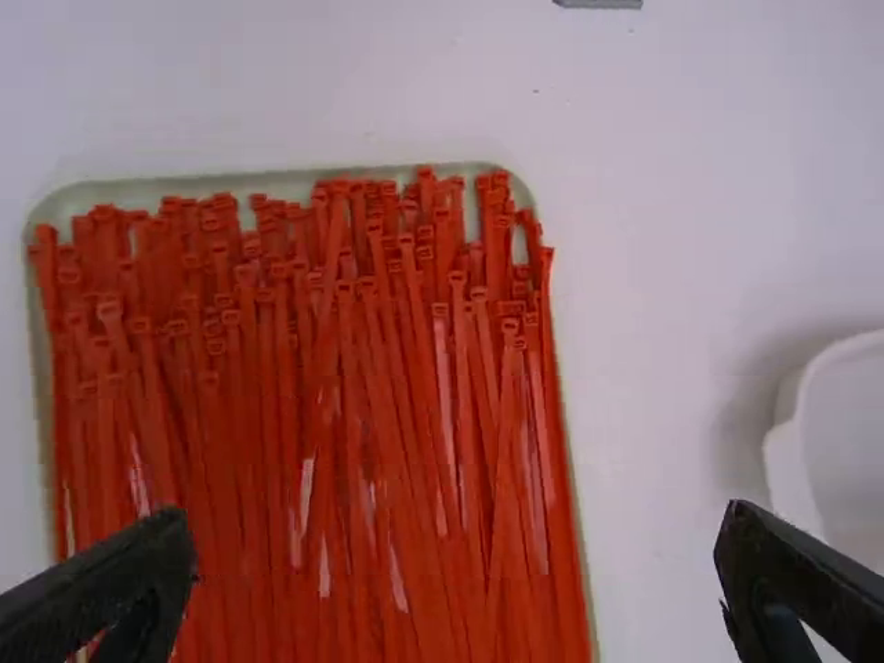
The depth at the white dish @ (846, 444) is 356 mm.
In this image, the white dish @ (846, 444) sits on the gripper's right.
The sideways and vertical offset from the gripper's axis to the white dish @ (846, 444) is 261 mm to the right and 148 mm down.
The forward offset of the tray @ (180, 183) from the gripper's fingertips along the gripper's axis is 213 mm.
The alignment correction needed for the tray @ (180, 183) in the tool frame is 142 mm to the left and 22 mm up.
